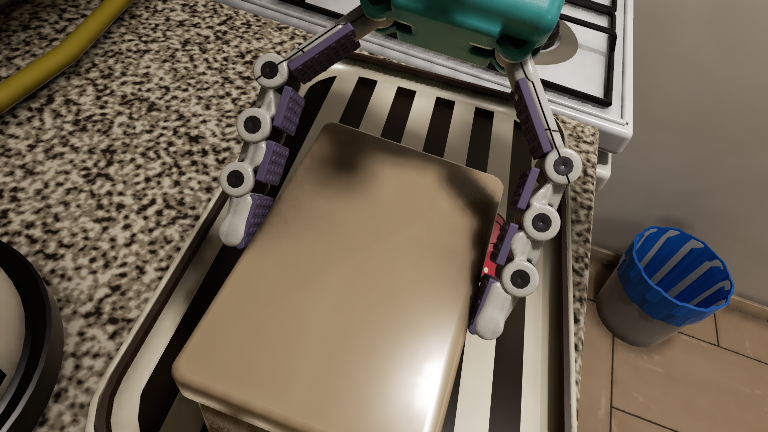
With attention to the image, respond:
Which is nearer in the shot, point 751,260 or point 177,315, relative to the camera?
point 177,315

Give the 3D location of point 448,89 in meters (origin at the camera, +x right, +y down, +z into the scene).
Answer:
(0.060, -0.119, 0.478)

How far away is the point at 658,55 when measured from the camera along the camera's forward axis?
108.9 centimetres

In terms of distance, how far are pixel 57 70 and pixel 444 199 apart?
13.84 inches

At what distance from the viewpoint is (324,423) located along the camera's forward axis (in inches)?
7.02

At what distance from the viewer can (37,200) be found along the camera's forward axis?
342 mm

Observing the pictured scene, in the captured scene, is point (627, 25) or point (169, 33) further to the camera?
point (627, 25)

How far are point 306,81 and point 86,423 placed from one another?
19.5 cm

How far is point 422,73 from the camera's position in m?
0.470

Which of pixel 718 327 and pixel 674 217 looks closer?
pixel 674 217

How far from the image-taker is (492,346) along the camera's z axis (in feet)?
1.049

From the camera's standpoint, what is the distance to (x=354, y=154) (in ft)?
0.846

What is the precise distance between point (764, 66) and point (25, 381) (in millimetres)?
1293

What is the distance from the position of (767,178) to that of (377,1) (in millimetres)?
1350

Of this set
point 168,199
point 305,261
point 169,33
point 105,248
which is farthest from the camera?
point 169,33

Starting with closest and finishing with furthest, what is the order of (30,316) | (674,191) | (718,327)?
(30,316), (674,191), (718,327)

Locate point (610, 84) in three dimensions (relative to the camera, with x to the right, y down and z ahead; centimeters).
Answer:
(24.5, -14.2, 55.3)

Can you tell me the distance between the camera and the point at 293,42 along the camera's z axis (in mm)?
504

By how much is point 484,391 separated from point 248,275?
16.6 centimetres

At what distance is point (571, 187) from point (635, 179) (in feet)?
3.355

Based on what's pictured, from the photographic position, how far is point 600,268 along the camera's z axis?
5.066ft

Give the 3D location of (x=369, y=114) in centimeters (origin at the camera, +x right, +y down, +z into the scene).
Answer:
(-1.3, -8.8, 44.5)

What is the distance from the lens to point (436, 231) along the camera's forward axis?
236 millimetres
